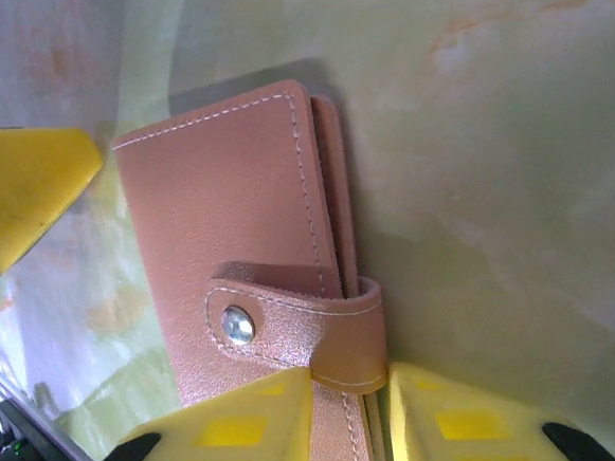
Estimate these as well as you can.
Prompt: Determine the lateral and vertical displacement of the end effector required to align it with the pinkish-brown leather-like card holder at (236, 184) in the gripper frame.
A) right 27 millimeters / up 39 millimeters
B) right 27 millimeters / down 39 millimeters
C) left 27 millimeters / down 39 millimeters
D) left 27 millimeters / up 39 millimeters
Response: D

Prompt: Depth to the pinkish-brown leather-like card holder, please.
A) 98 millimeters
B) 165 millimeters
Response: A

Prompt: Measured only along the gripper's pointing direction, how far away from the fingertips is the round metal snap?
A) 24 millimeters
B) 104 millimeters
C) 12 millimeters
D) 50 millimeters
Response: C

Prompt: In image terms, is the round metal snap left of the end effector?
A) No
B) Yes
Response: B

